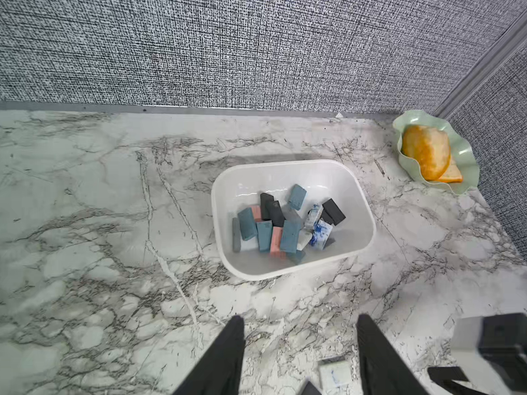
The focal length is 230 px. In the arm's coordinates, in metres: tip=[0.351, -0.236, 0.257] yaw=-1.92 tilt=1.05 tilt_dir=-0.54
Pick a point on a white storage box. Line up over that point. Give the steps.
White storage box: at (327, 179)
Where the gripper would land: (241, 338)
Gap right in the image ≈ 0.126 m
Gap up in the image ≈ 0.241 m
Image right, in the arm's axes = (cos(yaw), sin(yaw)) = (cos(-1.92), sin(-1.92)) = (-0.342, -0.940)
Image up, in the arm's axes = (-sin(yaw), cos(yaw)) = (0.940, -0.342)
Move = gap right * image right + gap up * image up = 0.126 * (-0.342, -0.940) + 0.241 * (0.940, -0.342) = (0.183, -0.201) m
Goal = tip + move = (0.351, -0.236) + (0.183, -0.201) = (0.534, -0.437) m
Length of the move = sqrt(0.183^2 + (-0.201)^2) = 0.272 m
Already lined up (within 0.02 m)? 0.272 >= 0.02, so no
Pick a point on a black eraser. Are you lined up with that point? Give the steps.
Black eraser: at (331, 208)
Where the gripper would land: (241, 338)
Gap right in the image ≈ 0.138 m
Gap up in the image ≈ 0.193 m
Image right, in the arm's axes = (cos(yaw), sin(yaw)) = (cos(-1.92), sin(-1.92)) = (-0.342, -0.940)
Image up, in the arm's axes = (-sin(yaw), cos(yaw)) = (0.940, -0.342)
Move = gap right * image right + gap up * image up = 0.138 * (-0.342, -0.940) + 0.193 * (0.940, -0.342) = (0.134, -0.196) m
Goal = tip + move = (0.351, -0.236) + (0.134, -0.196) = (0.485, -0.432) m
Length of the move = sqrt(0.134^2 + (-0.196)^2) = 0.237 m
Lined up (within 0.02 m)? 0.237 >= 0.02, so no
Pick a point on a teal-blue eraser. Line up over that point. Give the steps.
Teal-blue eraser: at (264, 226)
Where the gripper would land: (241, 338)
Gap right in the image ≈ 0.017 m
Gap up in the image ≈ 0.140 m
Image right, in the arm's axes = (cos(yaw), sin(yaw)) = (cos(-1.92), sin(-1.92)) = (-0.342, -0.940)
Image up, in the arm's axes = (-sin(yaw), cos(yaw)) = (0.940, -0.342)
Move = gap right * image right + gap up * image up = 0.017 * (-0.342, -0.940) + 0.140 * (0.940, -0.342) = (0.126, -0.064) m
Goal = tip + move = (0.351, -0.236) + (0.126, -0.064) = (0.477, -0.300) m
Length of the move = sqrt(0.126^2 + (-0.064)^2) = 0.141 m
Already lined up (within 0.02 m)? 0.141 >= 0.02, so no
